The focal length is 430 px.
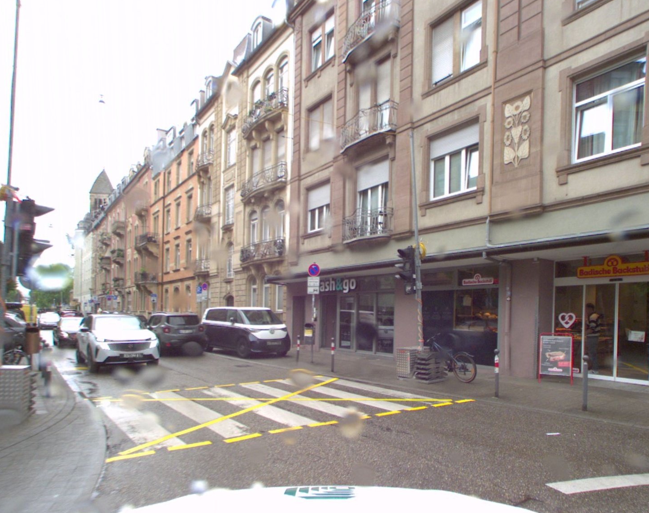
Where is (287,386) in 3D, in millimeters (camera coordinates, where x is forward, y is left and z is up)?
(9428, 863, -2866)

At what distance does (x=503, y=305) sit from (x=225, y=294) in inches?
753

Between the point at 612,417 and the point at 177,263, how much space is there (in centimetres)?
3349

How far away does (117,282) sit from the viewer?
170 ft

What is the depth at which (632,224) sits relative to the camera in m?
9.46

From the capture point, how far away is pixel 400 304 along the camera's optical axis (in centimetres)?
1437

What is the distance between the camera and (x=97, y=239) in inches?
2345

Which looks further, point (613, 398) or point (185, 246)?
point (185, 246)

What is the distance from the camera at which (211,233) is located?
28803 millimetres

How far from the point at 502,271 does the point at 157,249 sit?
34.0 m

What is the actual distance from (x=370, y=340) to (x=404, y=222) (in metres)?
6.05

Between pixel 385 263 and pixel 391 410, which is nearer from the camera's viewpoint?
pixel 391 410

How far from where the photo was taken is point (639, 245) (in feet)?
29.5

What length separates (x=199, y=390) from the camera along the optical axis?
8851 mm

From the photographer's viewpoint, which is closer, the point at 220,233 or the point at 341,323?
the point at 341,323

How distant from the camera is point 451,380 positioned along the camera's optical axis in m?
10.3

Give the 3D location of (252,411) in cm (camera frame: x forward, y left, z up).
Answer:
(690, 122, -253)

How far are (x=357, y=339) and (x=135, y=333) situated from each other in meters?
7.81

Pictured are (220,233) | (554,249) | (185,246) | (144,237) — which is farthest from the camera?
(144,237)

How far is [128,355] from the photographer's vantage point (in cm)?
1163

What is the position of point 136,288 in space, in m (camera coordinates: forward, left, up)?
(44.19, 19.40, -3.25)

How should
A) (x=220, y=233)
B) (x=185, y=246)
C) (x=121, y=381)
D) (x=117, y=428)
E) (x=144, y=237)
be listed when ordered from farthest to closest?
(x=144, y=237)
(x=185, y=246)
(x=220, y=233)
(x=121, y=381)
(x=117, y=428)

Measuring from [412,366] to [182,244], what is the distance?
89.7 ft
